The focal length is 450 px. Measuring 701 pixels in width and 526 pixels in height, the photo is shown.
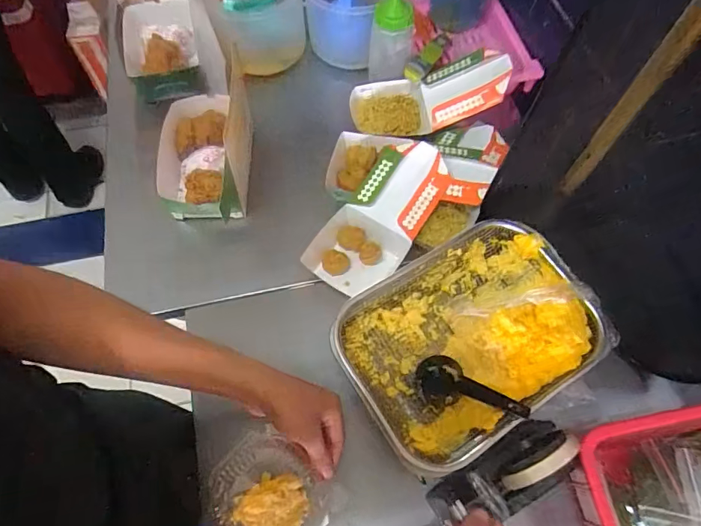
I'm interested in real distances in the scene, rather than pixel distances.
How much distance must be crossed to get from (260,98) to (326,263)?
0.373 metres

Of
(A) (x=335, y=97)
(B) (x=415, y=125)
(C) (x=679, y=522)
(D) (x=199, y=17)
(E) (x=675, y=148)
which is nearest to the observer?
(C) (x=679, y=522)

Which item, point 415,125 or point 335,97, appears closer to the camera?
point 415,125

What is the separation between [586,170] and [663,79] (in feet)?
0.504

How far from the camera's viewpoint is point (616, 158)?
60.5 centimetres

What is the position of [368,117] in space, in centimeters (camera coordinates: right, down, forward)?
(2.9, -24.1, 74.5)

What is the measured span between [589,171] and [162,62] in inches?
27.46

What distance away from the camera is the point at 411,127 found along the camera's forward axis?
0.730m

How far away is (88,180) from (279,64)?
1.089 m

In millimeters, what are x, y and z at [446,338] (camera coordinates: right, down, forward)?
(123, 96, 574)

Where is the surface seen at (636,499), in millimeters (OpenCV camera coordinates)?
(314, 259, 495)

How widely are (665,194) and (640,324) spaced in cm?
18.6

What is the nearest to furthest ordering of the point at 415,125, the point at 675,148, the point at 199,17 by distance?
the point at 675,148 → the point at 415,125 → the point at 199,17

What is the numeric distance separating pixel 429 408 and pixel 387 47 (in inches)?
21.33

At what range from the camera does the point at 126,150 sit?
812 mm

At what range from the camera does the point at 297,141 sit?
0.841m

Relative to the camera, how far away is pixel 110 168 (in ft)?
2.695

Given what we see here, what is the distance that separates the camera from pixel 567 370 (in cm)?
51.4

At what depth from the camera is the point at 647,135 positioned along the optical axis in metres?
0.568

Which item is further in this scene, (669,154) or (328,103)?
(328,103)

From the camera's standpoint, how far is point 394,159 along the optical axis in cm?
64.7

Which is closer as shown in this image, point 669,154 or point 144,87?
point 669,154

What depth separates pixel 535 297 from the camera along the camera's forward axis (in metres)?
0.539
